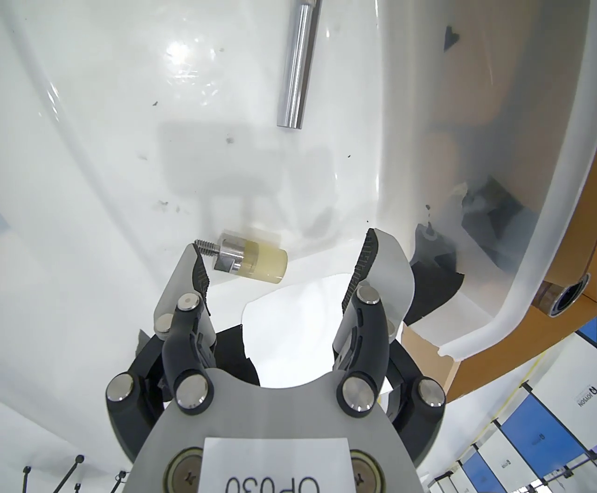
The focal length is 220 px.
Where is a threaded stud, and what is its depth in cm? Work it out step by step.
Pixel: (247, 262)
Opposite edges: (236, 274), (244, 238)
Size in the image = sqrt((244 - 236)**2 + (274 - 238)**2) = 37 px
Actual size ~ 2.4 cm
Depth = focal length * actual size / size in the image = 220 * 2.4 / 37 = 14.3 cm
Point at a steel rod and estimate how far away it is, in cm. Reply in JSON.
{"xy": [296, 70], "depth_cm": 11.0}
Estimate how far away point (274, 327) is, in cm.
20.6
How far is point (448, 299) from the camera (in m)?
0.12
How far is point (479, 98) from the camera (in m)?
0.08
